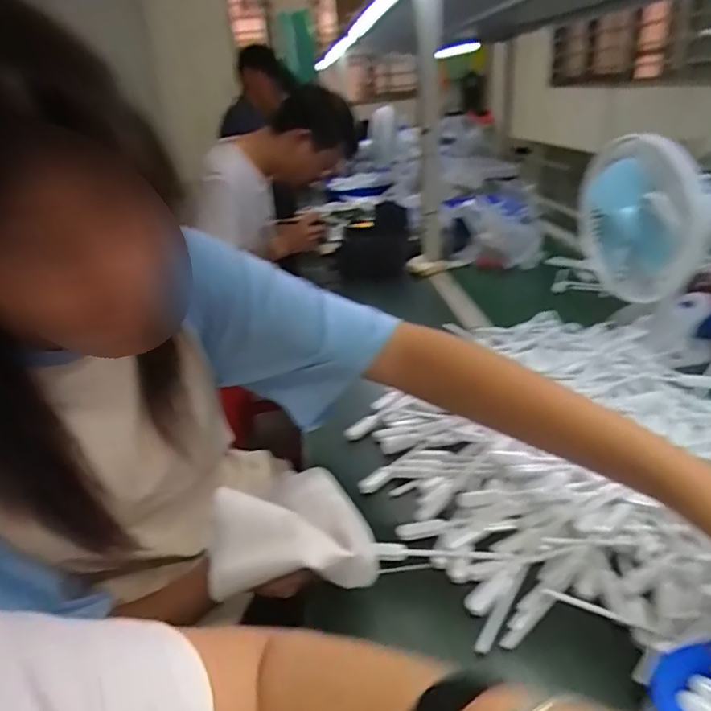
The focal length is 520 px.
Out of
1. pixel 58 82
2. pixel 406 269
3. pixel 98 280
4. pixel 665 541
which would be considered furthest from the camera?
pixel 406 269

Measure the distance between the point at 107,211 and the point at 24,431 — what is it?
234 mm

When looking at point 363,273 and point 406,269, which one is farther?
point 363,273

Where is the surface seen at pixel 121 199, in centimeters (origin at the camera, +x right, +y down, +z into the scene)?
(-14.0, -9.4, 31.4)

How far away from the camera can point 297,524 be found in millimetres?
419

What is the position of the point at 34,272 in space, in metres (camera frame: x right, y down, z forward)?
(-0.199, -0.052, 0.325)

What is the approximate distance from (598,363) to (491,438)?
0.20 m

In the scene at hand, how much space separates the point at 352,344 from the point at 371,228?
78.3 cm

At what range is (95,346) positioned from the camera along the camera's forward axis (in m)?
0.40

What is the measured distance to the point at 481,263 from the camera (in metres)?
1.22

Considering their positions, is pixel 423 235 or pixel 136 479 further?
pixel 423 235

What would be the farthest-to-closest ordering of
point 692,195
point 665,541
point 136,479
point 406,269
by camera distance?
point 406,269 > point 692,195 > point 136,479 > point 665,541

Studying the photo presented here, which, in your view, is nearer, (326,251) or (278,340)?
(278,340)

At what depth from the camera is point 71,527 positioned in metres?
0.47

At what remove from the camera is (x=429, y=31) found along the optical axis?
1.10 meters

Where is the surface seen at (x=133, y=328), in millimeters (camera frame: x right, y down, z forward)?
(-172, -21, 405)

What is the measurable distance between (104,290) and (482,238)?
101.5cm

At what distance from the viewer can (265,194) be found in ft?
5.03

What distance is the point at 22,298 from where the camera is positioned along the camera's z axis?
34.4 cm

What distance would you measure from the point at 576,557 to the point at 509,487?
3.62 inches

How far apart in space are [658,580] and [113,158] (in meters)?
0.50

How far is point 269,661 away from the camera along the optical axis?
10.38 inches

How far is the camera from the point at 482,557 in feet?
1.53
